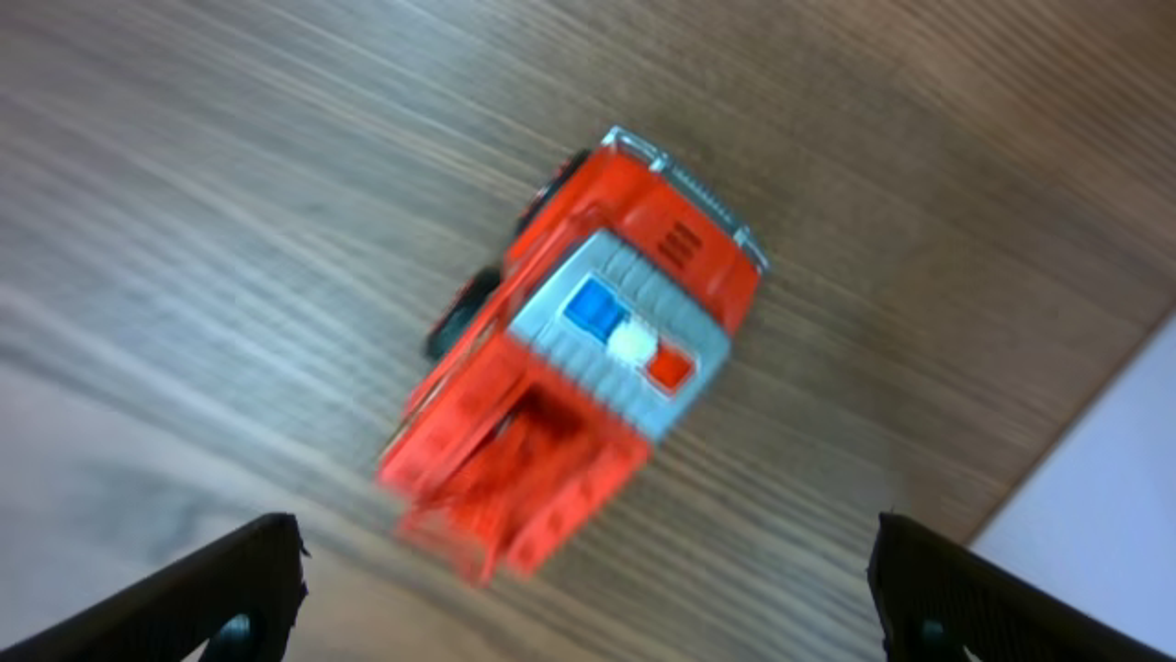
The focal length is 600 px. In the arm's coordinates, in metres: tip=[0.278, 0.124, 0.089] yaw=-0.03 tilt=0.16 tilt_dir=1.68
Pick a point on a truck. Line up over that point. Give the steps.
Truck: at (588, 350)
Spot straight below the gripper: (588, 459)
Error right in the image ≈ 0.000 m
Error up in the image ≈ 0.023 m
Image right, in the arm's axes = (cos(yaw), sin(yaw)) = (cos(-0.03), sin(-0.03)) = (1.000, -0.030)
Image up, in the arm's axes = (-sin(yaw), cos(yaw)) = (0.030, 1.000)
Move = error right · image right + error up · image up = 0.000 · (1.000, -0.030) + 0.023 · (0.030, 1.000) = (0.001, 0.023) m
Target = tip + move = (0.278, 0.124) + (0.001, 0.023) = (0.279, 0.147) m
Length of the move = √(0.001² + 0.023²) = 0.023 m
Lined up to begin with (within 0.02 m)? 0.023 ≥ 0.02, so no
